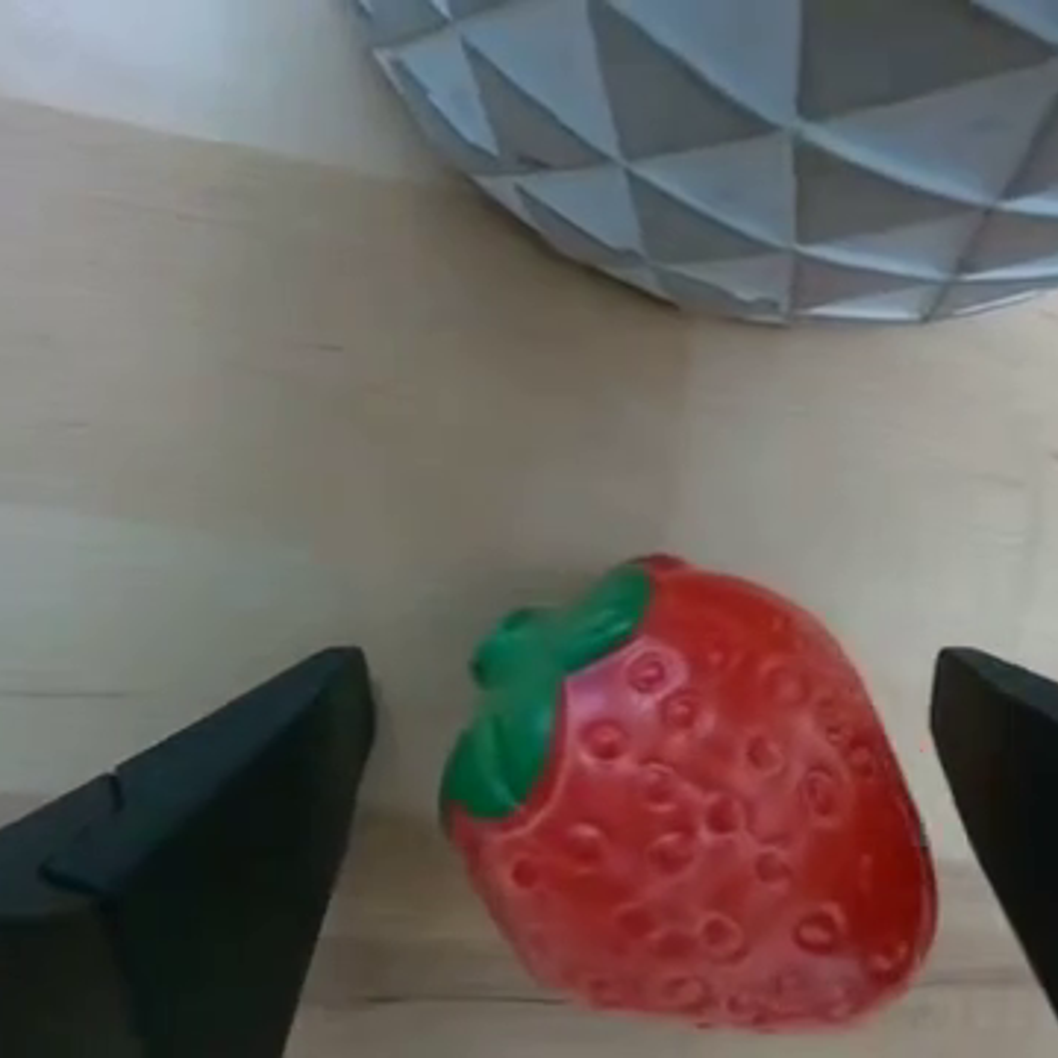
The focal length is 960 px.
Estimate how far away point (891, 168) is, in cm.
6.6
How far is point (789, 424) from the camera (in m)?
0.120
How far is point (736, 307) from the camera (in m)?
0.107
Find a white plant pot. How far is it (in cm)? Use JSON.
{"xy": [941, 133], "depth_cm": 6.0}
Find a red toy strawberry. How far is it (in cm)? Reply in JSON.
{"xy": [697, 780], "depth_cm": 7.8}
